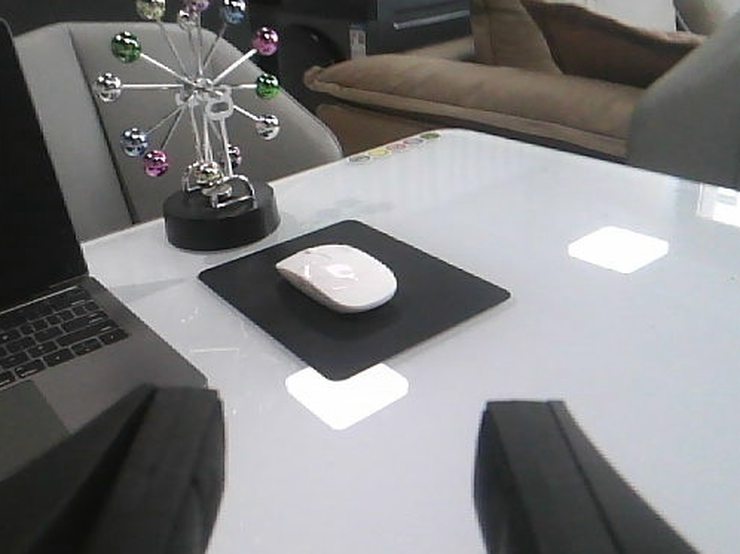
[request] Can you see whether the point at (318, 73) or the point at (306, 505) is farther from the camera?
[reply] point at (318, 73)
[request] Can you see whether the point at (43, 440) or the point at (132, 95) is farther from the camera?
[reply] point at (132, 95)
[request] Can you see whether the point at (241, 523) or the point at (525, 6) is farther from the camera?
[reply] point at (525, 6)
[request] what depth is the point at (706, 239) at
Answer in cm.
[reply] 60.3
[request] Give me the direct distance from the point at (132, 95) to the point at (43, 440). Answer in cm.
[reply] 54.6
